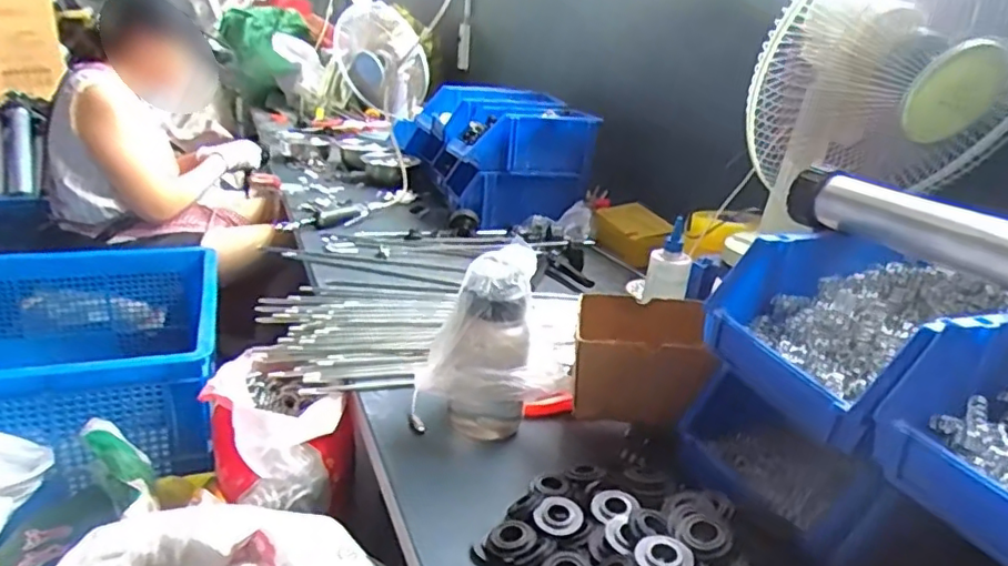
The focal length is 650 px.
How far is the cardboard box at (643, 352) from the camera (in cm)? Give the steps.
Opposite edges: (574, 362), (716, 362)
Actual size ≈ 17.7 cm
Size in pixels = 716 − 574 = 142 px
Distance from the camera = focal length × actual size / size in pixels = 650 × 17.7 / 142 = 81.0 cm
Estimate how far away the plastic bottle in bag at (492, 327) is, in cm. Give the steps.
Opposite edges: (516, 238), (422, 432)
Actual size ≈ 25.4 cm
Size in pixels = √((516 − 422)² + (432 − 238)²) = 216 px
Distance from the camera = focal length × actual size / size in pixels = 650 × 25.4 / 216 = 76.4 cm
